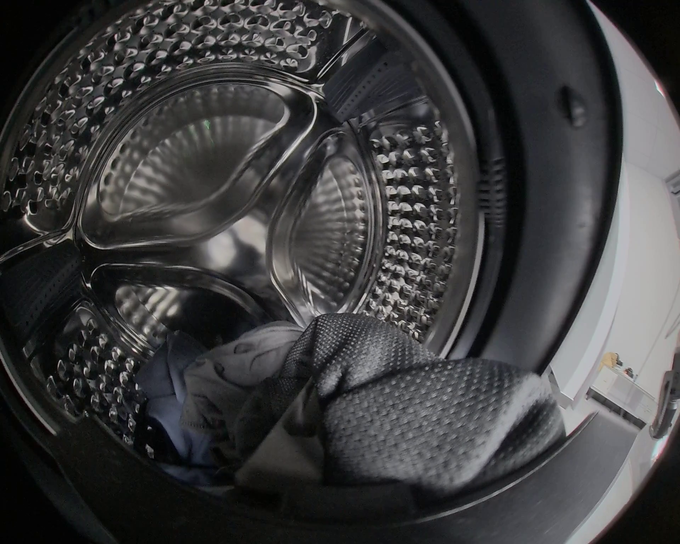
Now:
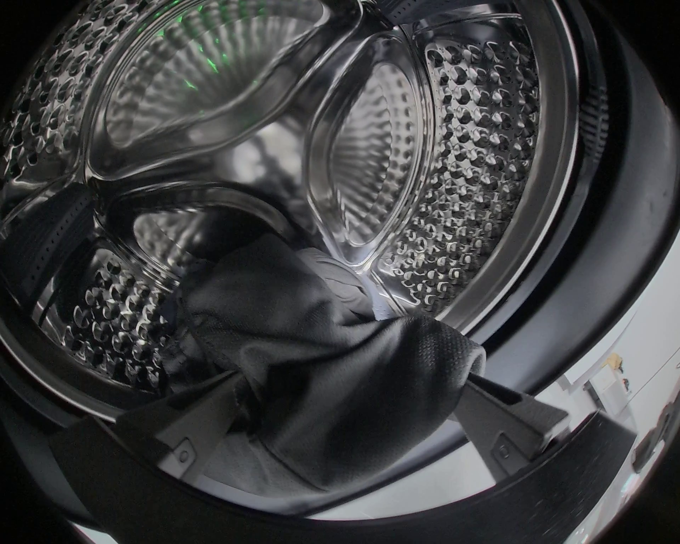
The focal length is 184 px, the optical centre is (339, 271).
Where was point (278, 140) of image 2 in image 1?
[247, 228]
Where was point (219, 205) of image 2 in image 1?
[194, 286]
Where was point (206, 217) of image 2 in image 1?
[182, 294]
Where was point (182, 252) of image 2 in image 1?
[157, 323]
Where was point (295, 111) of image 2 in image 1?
[261, 204]
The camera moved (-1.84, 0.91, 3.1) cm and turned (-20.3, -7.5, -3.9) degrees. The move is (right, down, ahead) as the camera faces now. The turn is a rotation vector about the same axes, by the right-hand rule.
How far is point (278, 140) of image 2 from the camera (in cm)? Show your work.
Same point in image 1: (247, 228)
Lens distortion: too large to triangulate
Depth ≈ 15.9 cm
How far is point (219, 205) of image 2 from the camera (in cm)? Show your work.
Same point in image 1: (194, 286)
Lens distortion: too large to triangulate
Depth ≈ 18.8 cm
